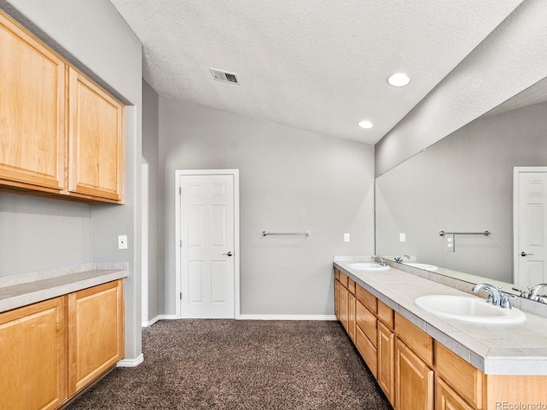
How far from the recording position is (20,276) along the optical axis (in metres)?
2.17

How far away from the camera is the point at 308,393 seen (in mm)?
2397

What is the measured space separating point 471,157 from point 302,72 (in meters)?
1.50

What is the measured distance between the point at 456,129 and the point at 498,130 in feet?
1.38

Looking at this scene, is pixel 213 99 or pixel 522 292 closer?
pixel 522 292

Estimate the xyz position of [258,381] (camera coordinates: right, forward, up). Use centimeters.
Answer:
(-12, 259, -138)

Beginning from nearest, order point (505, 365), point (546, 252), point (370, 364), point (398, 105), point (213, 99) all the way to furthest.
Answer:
1. point (505, 365)
2. point (546, 252)
3. point (370, 364)
4. point (398, 105)
5. point (213, 99)

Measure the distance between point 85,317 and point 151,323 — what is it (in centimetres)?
193

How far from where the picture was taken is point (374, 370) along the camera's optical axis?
245cm

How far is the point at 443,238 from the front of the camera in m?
2.54

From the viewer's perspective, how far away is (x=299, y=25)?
220 centimetres

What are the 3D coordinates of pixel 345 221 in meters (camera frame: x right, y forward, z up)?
(0.96, 4.38, -0.21)

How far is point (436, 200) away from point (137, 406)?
2.68 meters

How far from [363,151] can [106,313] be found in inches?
137

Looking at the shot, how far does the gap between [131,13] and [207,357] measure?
9.86ft

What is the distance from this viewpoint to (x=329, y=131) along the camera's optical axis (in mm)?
4234

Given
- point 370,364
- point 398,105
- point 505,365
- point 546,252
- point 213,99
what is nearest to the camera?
point 505,365

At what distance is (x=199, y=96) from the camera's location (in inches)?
163

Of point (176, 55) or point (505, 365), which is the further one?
point (176, 55)

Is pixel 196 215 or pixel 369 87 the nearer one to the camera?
pixel 369 87

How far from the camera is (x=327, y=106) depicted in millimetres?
3459

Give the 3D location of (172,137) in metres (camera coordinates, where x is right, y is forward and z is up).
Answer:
(-1.36, 4.47, 0.91)

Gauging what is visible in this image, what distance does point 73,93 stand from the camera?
7.31 feet
